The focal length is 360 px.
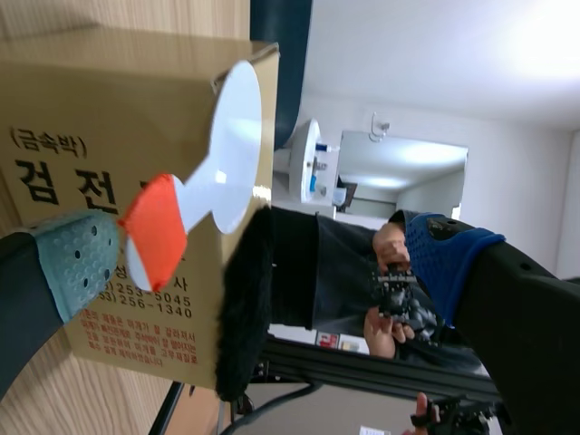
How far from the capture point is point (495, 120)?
2579 mm

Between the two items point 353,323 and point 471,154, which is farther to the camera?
point 471,154

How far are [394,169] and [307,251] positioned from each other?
2146 mm

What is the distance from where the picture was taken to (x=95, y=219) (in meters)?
0.09

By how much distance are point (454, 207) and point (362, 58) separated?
1317mm

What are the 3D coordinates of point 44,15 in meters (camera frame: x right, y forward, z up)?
(-0.119, 0.166, 0.095)

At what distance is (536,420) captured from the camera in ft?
0.22

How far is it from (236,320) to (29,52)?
14.0 cm

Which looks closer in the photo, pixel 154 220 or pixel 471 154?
pixel 154 220

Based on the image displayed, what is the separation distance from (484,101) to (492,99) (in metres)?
0.06

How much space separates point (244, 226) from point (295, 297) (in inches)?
33.22

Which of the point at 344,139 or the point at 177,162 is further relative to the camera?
the point at 344,139

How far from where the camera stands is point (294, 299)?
99.5cm

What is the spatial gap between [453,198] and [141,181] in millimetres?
2869

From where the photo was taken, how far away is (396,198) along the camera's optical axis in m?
3.23

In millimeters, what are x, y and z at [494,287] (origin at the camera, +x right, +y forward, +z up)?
(44, 78, -16)

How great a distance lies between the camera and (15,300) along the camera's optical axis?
0.07 m

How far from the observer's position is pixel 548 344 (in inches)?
2.51

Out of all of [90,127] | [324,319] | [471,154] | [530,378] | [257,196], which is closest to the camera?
[530,378]

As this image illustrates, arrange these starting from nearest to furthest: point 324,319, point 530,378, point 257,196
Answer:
point 530,378, point 257,196, point 324,319

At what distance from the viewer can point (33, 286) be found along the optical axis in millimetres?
76

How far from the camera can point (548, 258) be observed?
2.49 meters

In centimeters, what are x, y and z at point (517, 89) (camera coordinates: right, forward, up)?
(132.6, 208.5, 75.1)
